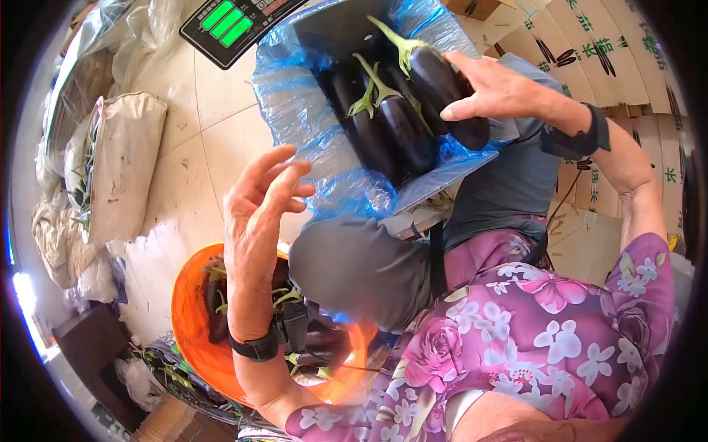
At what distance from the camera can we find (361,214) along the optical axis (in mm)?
340

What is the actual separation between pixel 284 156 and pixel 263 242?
93mm

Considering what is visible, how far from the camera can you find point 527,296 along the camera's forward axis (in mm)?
180

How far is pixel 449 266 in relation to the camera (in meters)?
0.336

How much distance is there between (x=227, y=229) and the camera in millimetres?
183

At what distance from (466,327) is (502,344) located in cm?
5.1

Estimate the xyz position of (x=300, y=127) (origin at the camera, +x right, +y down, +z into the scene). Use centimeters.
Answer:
(-8.6, -12.5, 32.9)

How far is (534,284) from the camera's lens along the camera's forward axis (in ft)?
0.584

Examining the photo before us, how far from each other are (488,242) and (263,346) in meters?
0.348

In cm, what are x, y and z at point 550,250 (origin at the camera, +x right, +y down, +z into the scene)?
(86.4, 18.6, 70.9)

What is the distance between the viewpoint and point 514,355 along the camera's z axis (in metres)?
0.138

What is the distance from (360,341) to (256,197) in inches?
14.60

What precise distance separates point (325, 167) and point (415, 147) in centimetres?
15.7

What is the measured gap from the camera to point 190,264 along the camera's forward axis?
0.475 meters

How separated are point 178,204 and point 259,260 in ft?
2.578

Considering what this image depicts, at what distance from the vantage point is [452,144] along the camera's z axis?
1.080 ft

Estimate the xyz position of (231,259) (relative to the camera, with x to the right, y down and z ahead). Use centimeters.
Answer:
(-11.2, 4.6, 18.0)

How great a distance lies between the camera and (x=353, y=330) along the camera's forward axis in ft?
1.391
